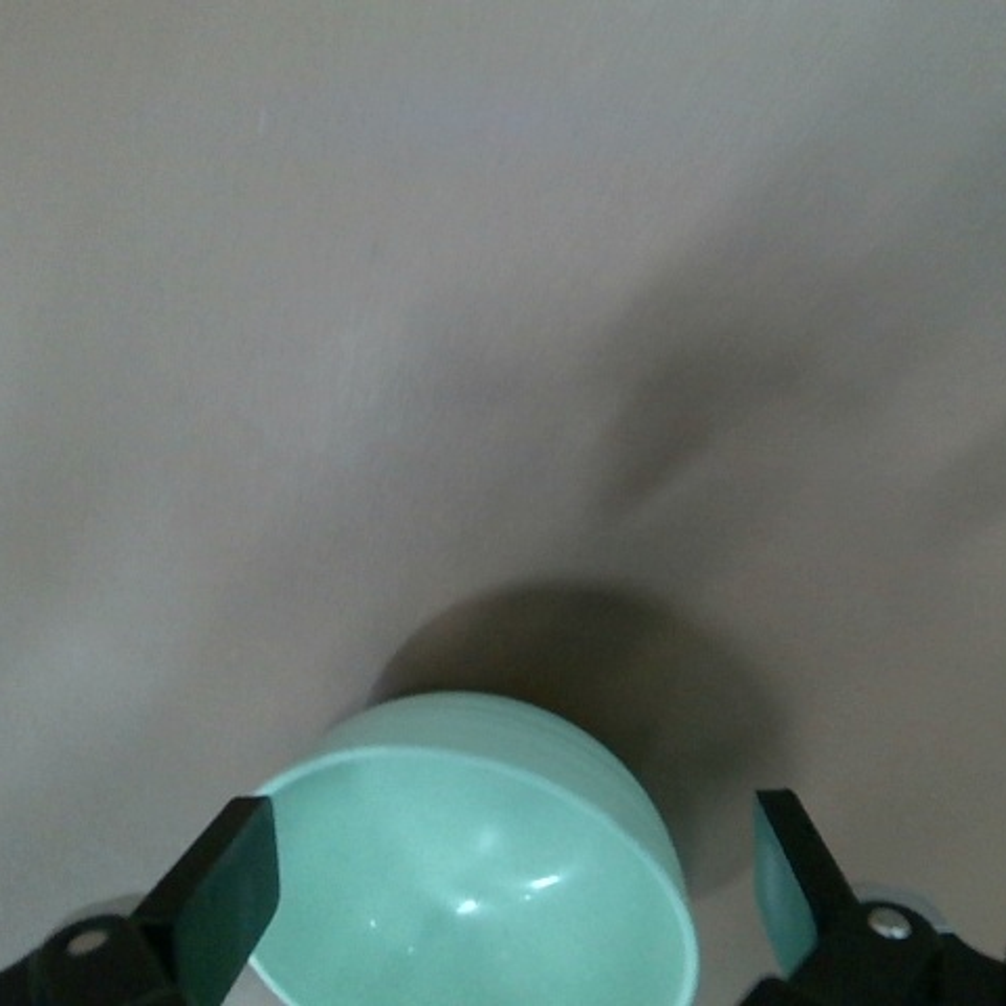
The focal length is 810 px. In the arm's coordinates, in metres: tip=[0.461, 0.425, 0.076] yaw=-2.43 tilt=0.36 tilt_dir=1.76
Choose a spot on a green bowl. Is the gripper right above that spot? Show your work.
Green bowl: at (470, 870)
Spot straight below the gripper: (580, 602)
Gap right in the picture ≈ -0.033 m
Gap up in the picture ≈ -0.094 m
Picture right, in the arm's axes = (cos(yaw), sin(yaw)) = (cos(-2.43), sin(-2.43)) = (-0.757, -0.653)
Picture up, in the arm's axes = (-sin(yaw), cos(yaw)) = (0.653, -0.757)
Move = gap right * picture right + gap up * picture up = -0.033 * (-0.757, -0.653) + (-0.094) * (0.653, -0.757) = (-0.036, 0.093) m
Goal = tip + move = (0.461, 0.425) + (-0.036, 0.093) = (0.425, 0.518) m
Distance to move = sqrt((-0.036)^2 + 0.093^2) = 0.100 m
Lined up (within 0.02 m)? 0.100 >= 0.02, so no
